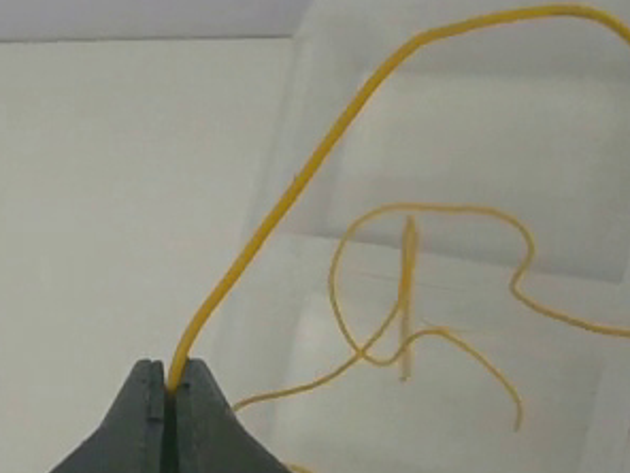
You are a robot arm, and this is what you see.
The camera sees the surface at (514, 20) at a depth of 13.0 inches.
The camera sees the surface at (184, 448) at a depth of 3.9 inches.
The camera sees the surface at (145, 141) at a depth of 18.4 inches.
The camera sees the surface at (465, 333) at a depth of 14.1 inches.
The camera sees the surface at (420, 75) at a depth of 15.5 inches.
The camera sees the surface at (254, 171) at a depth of 16.9 inches.
